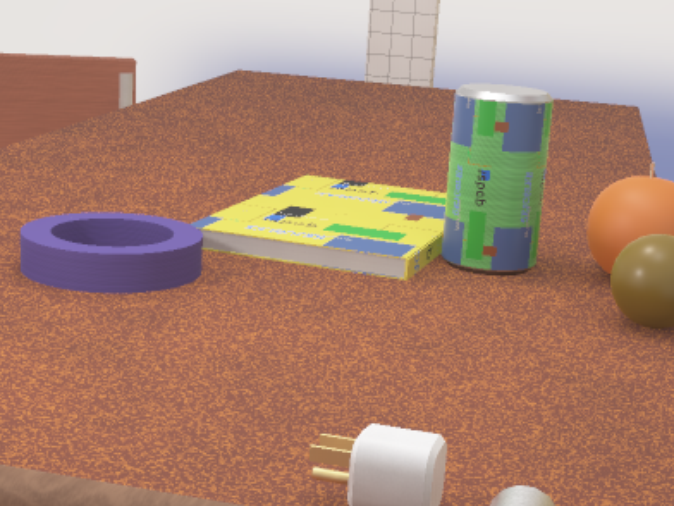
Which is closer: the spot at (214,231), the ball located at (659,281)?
Looking at the spot at (214,231) and the ball located at (659,281), what sits nearer the lens is the ball located at (659,281).

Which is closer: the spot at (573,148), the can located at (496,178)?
Looking at the spot at (573,148) and the can located at (496,178), what sits nearer the lens is the can located at (496,178).

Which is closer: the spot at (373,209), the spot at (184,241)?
Looking at the spot at (373,209) and the spot at (184,241), what sits nearer the lens is the spot at (184,241).

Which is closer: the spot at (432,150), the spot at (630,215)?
Looking at the spot at (432,150) and the spot at (630,215), what sits nearer the lens is the spot at (630,215).

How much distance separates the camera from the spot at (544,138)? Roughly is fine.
The spot at (544,138) sits 86 cm from the camera.

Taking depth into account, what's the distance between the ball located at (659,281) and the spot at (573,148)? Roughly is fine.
Measured in 3D, the distance from the ball located at (659,281) to the spot at (573,148) is 73 cm.

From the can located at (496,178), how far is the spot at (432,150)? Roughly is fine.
The distance of the can located at (496,178) from the spot at (432,150) is about 52 cm.

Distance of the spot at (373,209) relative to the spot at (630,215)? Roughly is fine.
The Euclidean distance from the spot at (630,215) to the spot at (373,209) measures 22 cm.

